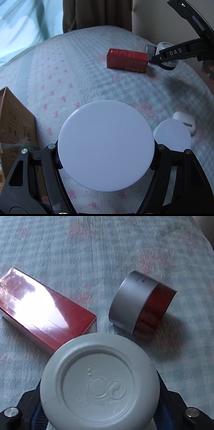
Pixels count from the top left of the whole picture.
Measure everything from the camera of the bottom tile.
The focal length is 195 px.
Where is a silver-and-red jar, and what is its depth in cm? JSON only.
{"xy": [142, 309], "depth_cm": 14.5}
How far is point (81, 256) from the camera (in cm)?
22.3
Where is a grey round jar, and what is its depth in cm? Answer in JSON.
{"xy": [98, 389], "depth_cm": 8.4}
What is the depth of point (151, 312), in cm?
14.6
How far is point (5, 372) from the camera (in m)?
0.161
